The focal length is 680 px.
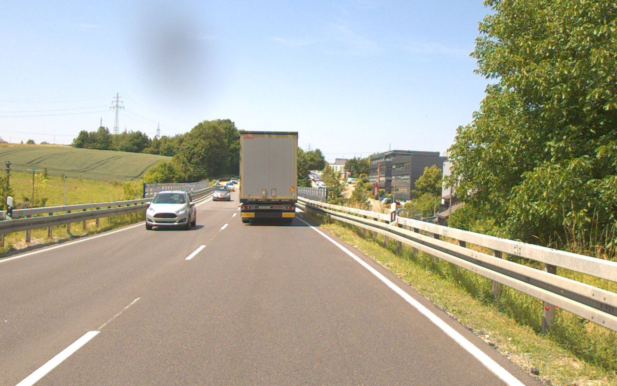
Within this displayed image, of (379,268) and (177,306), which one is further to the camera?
(379,268)

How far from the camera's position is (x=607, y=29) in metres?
15.8

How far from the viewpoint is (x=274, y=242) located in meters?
20.5

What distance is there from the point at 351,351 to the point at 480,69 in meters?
19.4

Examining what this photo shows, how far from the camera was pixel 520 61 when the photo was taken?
64.4 ft

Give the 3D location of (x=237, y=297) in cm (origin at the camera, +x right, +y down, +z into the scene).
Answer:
(-105, 145, 998)

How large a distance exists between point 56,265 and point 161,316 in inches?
260

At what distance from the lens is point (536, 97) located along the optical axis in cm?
1938

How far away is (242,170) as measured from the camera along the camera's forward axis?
2925 cm

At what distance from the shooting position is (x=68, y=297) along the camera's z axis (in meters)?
9.89

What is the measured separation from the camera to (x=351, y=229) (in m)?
25.6

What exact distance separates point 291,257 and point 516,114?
10.3 m

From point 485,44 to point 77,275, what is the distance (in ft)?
57.4

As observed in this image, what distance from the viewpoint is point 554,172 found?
17814 mm

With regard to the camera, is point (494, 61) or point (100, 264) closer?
point (100, 264)

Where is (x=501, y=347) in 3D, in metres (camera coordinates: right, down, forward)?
(1.96, 1.50, 6.98)

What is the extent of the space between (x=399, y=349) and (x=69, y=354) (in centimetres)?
316

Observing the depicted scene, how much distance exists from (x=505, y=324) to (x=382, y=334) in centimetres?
175

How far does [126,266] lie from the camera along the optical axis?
14.0 meters

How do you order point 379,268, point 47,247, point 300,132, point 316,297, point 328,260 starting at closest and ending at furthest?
point 316,297 < point 379,268 < point 328,260 < point 47,247 < point 300,132

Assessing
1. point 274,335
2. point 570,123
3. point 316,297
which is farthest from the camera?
point 570,123

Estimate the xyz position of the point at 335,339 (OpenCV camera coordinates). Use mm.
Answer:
(287, 1466, 7174)

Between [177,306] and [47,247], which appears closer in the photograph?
[177,306]
